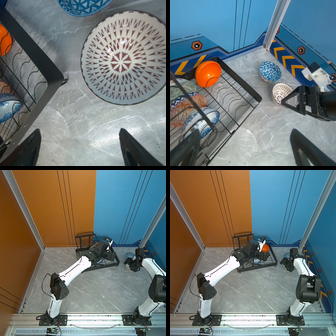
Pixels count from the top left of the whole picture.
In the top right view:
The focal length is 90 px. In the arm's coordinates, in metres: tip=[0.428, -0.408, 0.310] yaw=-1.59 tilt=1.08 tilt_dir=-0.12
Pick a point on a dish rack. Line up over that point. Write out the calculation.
Dish rack: at (240, 78)
Where the gripper would land: (230, 146)
Error right in the picture ≈ 0.020 m
Error up in the picture ≈ 0.229 m
Picture right, in the arm's axes = (cos(yaw), sin(yaw)) = (cos(-1.59), sin(-1.59)) = (-0.019, -1.000)
Picture up, in the arm's axes = (-sin(yaw), cos(yaw)) = (1.000, -0.019)
Move = error right × picture right + error up × picture up = 0.020 × (-0.019, -1.000) + 0.229 × (1.000, -0.019) = (0.229, -0.024) m
Goal = tip + move = (0.428, -0.408) + (0.229, -0.024) = (0.657, -0.432) m
Length of the move = √(0.229² + (-0.024)²) = 0.230 m
Lined up before moving (within 0.02 m)? 0.230 ≥ 0.02, so no
